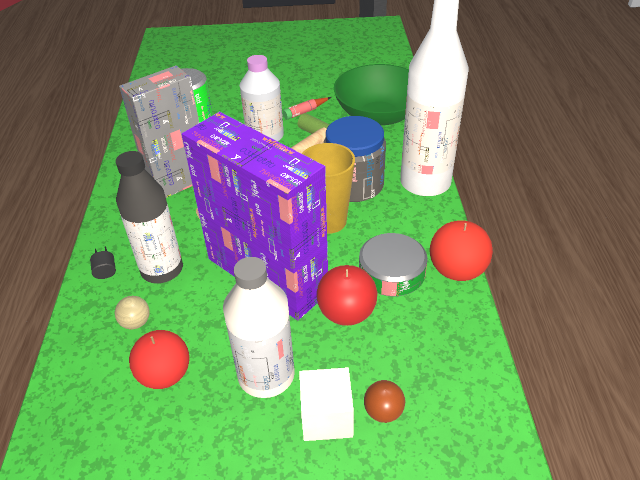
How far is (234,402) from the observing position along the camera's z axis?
2.200ft

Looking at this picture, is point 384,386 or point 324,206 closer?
point 384,386

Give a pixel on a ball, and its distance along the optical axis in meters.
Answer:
(132,312), 0.720 meters

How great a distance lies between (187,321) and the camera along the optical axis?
752mm

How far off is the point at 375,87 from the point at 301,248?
20.31 inches

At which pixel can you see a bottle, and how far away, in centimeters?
(259, 330), 59.1 centimeters

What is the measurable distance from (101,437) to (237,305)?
8.42 inches

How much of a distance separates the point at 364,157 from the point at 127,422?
0.445m

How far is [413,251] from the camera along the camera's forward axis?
2.551 feet

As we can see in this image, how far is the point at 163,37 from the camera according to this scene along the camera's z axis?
1.292 metres

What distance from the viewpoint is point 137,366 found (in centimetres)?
65.1

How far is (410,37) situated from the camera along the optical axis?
3007mm

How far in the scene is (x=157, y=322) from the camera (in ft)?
2.467

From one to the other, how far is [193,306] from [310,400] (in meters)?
0.228

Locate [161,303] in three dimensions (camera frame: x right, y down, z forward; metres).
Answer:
(-0.197, 0.079, 0.773)

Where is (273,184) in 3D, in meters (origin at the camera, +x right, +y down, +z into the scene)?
(-0.046, -0.055, 0.617)

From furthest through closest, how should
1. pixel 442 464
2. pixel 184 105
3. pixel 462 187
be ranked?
pixel 462 187
pixel 184 105
pixel 442 464

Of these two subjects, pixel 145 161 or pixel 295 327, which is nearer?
pixel 295 327

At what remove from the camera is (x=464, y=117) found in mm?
2502
